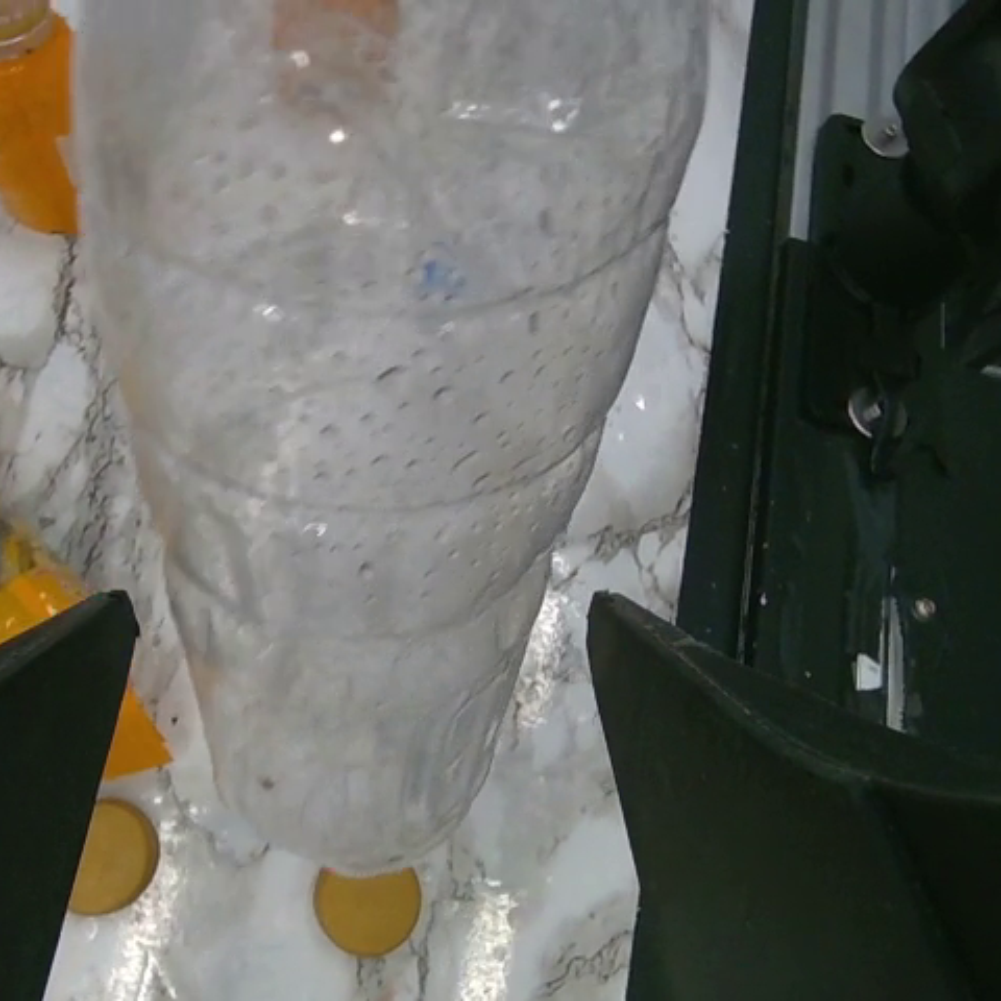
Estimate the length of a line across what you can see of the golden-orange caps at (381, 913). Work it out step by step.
Actual size ≈ 3.9 cm
Opposite edges: (316, 915), (420, 912)
Apparent size = sqrt((420 - 316)^2 + (915 - 912)^2) = 104 px
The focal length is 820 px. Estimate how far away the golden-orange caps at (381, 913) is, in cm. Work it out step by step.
Distance = focal length * actual size / apparent size = 820 * 3.9 / 104 = 30.8 cm
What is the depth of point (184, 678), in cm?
33.0
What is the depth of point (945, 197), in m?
0.332
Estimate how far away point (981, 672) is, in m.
0.365
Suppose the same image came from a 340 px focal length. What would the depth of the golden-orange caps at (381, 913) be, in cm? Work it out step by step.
Distance = focal length * actual size / apparent size = 340 * 3.9 / 104 = 12.8 cm
